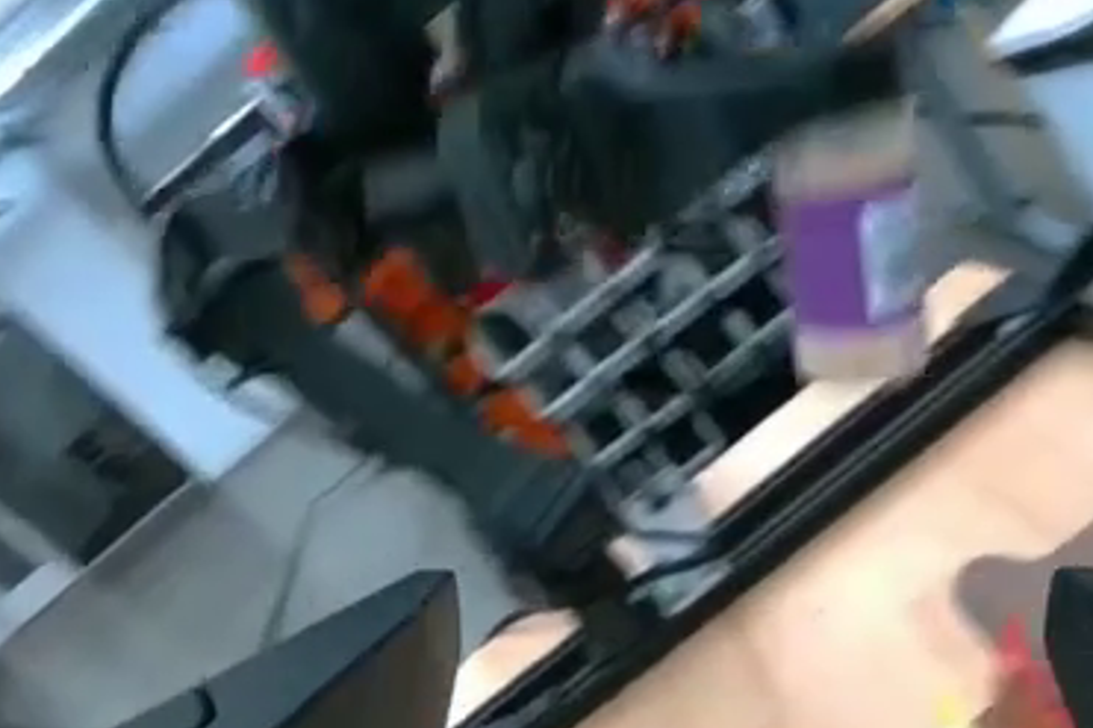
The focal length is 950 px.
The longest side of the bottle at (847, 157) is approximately 8.8 centimetres.
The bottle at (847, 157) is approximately 4.2 centimetres in width.
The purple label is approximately 4.1 centimetres in width.
